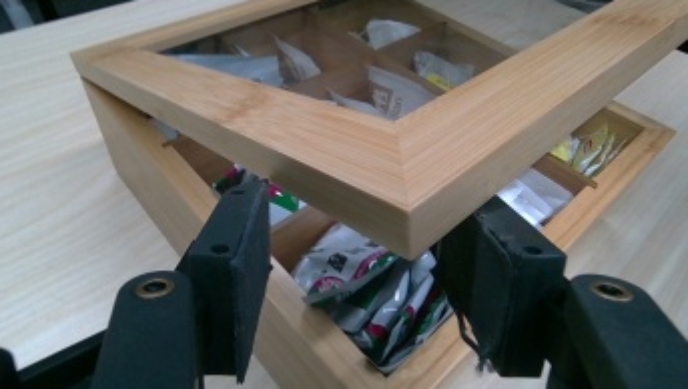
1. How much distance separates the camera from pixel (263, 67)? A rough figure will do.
25 cm.
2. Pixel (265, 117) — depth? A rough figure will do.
10 cm.
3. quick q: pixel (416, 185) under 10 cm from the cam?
Yes.
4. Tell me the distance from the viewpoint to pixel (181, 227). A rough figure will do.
20 cm.
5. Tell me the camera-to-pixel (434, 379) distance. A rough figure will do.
14 cm.
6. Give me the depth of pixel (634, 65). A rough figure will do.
12 cm.
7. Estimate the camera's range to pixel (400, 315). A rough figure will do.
15 cm.
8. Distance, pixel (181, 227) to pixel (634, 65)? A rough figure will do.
18 cm.
